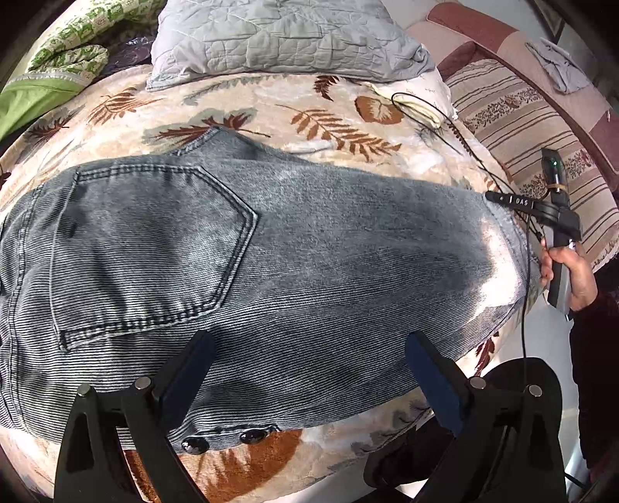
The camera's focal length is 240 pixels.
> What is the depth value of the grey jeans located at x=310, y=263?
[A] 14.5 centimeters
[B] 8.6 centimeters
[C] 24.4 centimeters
[A] 14.5 centimeters
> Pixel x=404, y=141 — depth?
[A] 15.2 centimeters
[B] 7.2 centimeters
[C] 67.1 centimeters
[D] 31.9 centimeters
[D] 31.9 centimeters
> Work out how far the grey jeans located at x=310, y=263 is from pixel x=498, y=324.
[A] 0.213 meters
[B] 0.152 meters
[A] 0.213 meters
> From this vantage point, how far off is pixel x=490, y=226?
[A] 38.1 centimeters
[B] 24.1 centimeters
[B] 24.1 centimeters
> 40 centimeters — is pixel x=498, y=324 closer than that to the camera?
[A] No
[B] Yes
[B] Yes
